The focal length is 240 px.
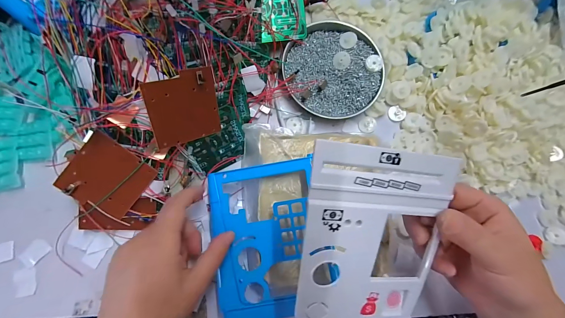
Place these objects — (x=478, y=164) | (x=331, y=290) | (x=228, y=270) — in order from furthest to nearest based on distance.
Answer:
(x=478, y=164) > (x=228, y=270) > (x=331, y=290)

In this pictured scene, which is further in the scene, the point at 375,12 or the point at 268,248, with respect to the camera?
the point at 375,12

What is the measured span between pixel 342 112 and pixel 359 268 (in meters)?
0.211

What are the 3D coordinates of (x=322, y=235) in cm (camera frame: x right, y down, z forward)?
(2.7, 5.2, 16.7)

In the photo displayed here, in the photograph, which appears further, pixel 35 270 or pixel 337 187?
pixel 35 270

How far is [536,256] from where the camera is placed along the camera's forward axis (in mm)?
186

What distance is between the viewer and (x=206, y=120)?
0.277 metres

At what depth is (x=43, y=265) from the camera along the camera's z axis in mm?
275

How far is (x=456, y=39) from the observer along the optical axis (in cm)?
32.7

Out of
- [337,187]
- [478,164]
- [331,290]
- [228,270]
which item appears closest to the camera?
[337,187]

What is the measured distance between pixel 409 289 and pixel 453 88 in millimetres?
268

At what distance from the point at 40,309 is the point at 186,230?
0.193 metres

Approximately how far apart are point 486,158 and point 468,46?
15.0 cm

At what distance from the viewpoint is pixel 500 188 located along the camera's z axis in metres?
0.334

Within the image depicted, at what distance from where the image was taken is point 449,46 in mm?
328

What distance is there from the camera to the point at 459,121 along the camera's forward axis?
1.069ft

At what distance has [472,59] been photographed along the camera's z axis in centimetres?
32.5

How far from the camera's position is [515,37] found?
0.320 m

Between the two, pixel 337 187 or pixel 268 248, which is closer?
pixel 337 187

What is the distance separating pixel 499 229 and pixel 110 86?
368 millimetres

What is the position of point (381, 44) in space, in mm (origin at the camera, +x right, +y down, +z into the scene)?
(138, -159, 341)

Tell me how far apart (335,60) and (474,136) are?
21.0cm

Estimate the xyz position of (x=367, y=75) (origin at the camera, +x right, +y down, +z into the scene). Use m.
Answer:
(0.116, -0.113, 0.332)
